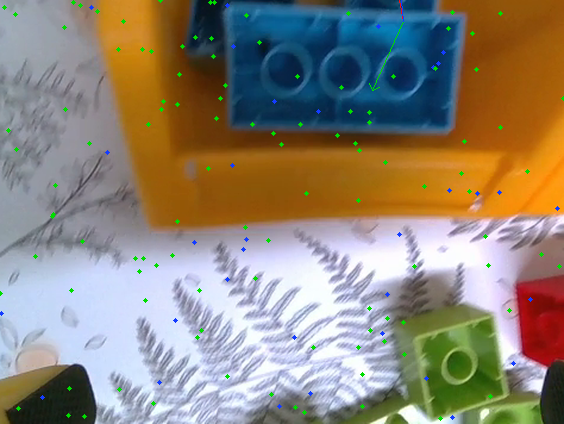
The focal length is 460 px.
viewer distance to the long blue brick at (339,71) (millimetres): 127
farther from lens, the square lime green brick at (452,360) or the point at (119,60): square lime green brick at (452,360)
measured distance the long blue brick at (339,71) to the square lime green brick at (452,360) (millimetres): 111
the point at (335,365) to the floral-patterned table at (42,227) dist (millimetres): 115
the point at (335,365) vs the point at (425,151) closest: point at (425,151)
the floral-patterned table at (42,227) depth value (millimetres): 159
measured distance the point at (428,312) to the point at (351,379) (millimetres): 40
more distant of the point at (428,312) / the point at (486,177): point at (428,312)
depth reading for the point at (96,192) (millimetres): 162
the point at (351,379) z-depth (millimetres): 177
